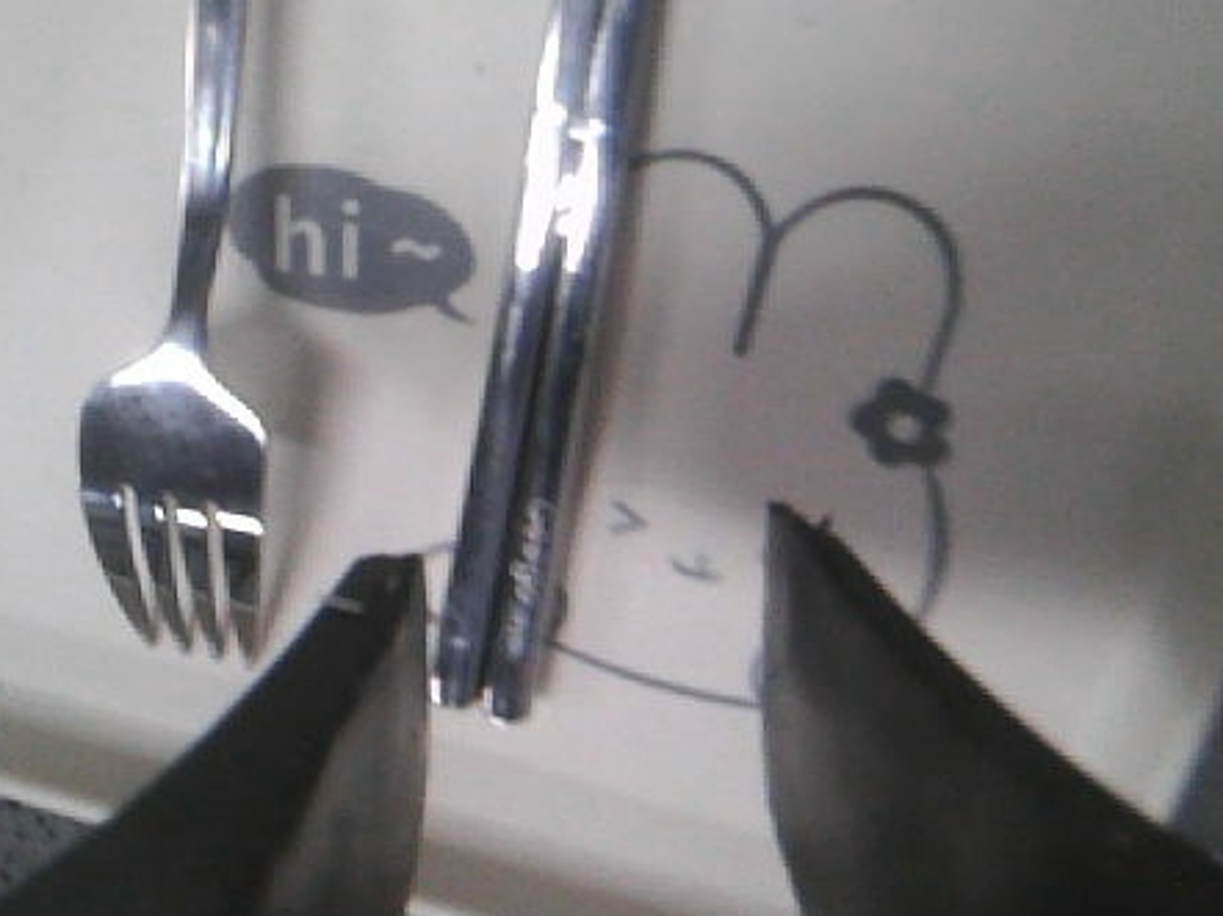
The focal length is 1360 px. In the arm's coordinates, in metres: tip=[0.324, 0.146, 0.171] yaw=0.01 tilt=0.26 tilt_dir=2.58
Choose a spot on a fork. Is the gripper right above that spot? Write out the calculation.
Fork: pixel (170, 441)
Spot straight below the gripper: (701, 438)
Error right in the picture ≈ -0.063 m
Error up in the picture ≈ 0.003 m
Picture right, in the arm's axes = (cos(yaw), sin(yaw)) = (cos(0.01), sin(0.01)) = (1.000, 0.010)
Picture up, in the arm's axes = (-sin(yaw), cos(yaw)) = (-0.010, 1.000)
Move = error right * picture right + error up * picture up = -0.063 * (1.000, 0.010) + 0.003 * (-0.010, 1.000) = (-0.063, 0.002) m
Goal = tip + move = (0.324, 0.146) + (-0.063, 0.002) = (0.261, 0.148) m
Length of the move = sqrt((-0.063)^2 + 0.002^2) = 0.063 m
Lined up (within 0.02 m)? 0.063 >= 0.02, so no
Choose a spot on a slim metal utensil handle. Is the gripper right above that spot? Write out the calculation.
Slim metal utensil handle: pixel (593, 62)
Spot straight below the gripper: (701, 438)
Error right in the picture ≈ -0.012 m
Error up in the picture ≈ 0.047 m
Picture right, in the arm's axes = (cos(yaw), sin(yaw)) = (cos(0.01), sin(0.01)) = (1.000, 0.010)
Picture up, in the arm's axes = (-sin(yaw), cos(yaw)) = (-0.010, 1.000)
Move = error right * picture right + error up * picture up = -0.012 * (1.000, 0.010) + 0.047 * (-0.010, 1.000) = (-0.012, 0.047) m
Goal = tip + move = (0.324, 0.146) + (-0.012, 0.047) = (0.312, 0.193) m
Length of the move = sqrt((-0.012)^2 + 0.047^2) = 0.049 m
Lined up (within 0.02 m)? 0.049 >= 0.02, so no
